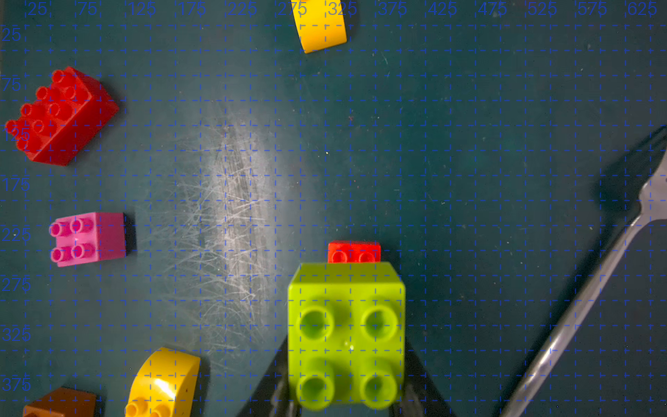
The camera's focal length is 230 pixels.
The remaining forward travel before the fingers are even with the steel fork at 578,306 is 1.5 inches.
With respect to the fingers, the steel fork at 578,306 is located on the right.
